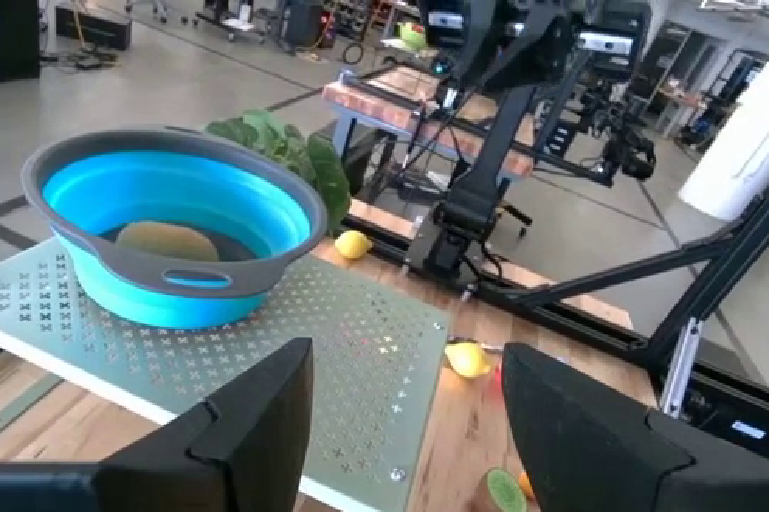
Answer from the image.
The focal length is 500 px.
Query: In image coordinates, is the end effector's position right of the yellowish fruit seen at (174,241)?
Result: yes
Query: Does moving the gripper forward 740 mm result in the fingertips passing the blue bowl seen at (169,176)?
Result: yes
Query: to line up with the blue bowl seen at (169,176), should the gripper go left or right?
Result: left
